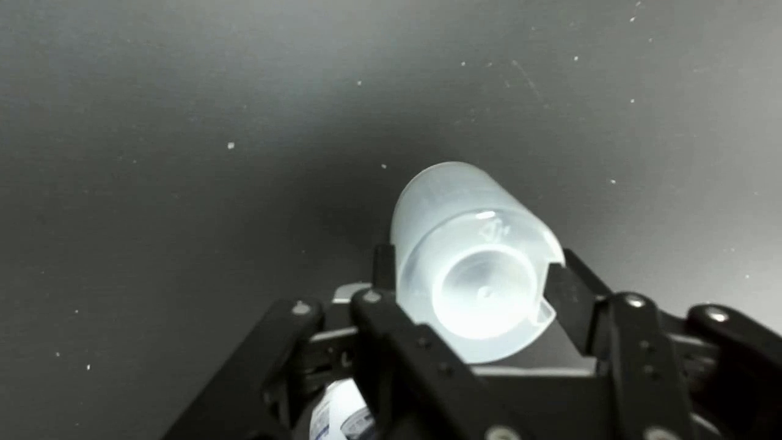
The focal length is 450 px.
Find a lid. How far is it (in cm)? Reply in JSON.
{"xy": [470, 263], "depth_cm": 14.9}
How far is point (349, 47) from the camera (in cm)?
16.5
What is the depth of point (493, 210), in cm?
15.1
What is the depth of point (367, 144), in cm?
17.9
